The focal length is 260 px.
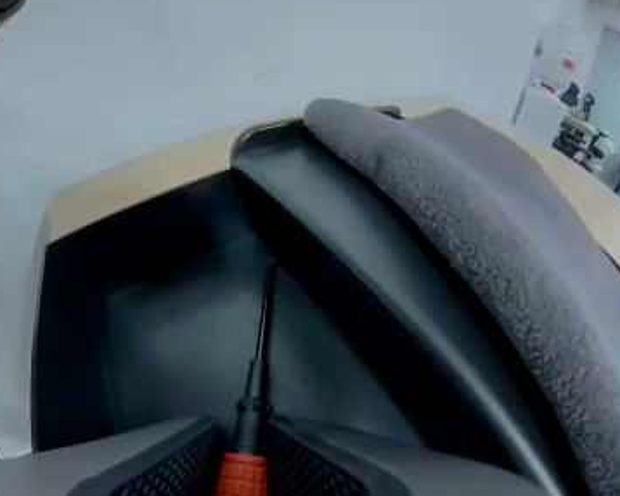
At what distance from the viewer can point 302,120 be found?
14.8 centimetres

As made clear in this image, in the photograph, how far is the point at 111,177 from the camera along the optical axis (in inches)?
10.66

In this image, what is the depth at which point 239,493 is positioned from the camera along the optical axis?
78 mm

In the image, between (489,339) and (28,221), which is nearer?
(489,339)

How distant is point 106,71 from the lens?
232 mm

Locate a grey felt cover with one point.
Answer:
[532,271]

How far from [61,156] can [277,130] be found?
0.315 metres

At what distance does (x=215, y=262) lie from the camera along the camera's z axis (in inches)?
6.49

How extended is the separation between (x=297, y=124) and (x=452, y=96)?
941 mm

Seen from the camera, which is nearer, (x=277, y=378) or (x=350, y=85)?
(x=277, y=378)

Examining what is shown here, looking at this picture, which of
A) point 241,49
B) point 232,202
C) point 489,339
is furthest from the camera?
point 241,49

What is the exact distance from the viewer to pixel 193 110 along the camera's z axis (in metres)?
0.340

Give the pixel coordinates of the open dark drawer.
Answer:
[134, 332]

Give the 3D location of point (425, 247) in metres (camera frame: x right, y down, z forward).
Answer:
(0.047, -0.001, 0.107)

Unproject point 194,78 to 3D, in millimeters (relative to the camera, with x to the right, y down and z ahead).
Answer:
(-149, -244, 317)

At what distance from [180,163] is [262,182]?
22.2cm

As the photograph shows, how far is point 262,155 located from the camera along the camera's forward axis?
0.144 m

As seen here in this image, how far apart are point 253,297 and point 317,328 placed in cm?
4.2

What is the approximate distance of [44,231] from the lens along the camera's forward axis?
25.7 cm
